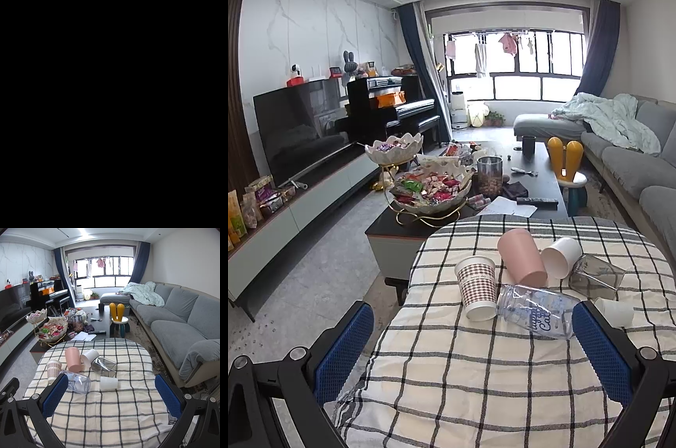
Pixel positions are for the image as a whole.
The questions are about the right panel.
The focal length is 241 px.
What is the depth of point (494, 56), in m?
3.55
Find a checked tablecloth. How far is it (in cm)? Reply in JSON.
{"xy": [475, 384], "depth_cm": 28.8}
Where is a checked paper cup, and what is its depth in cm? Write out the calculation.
Pixel: (476, 290)
Opposite edges: (473, 255), (481, 320)
Span in pixels = sqrt((481 - 473)^2 + (320 - 255)^2) = 65 px
Real span ≈ 10.8 cm
Depth = focal length * real span / span in pixels = 241 * 10.8 / 65 = 40.0 cm
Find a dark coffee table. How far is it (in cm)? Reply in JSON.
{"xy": [540, 180], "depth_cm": 106.0}
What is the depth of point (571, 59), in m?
3.40
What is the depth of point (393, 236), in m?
0.76
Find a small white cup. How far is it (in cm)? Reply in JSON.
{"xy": [614, 312], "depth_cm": 31.6}
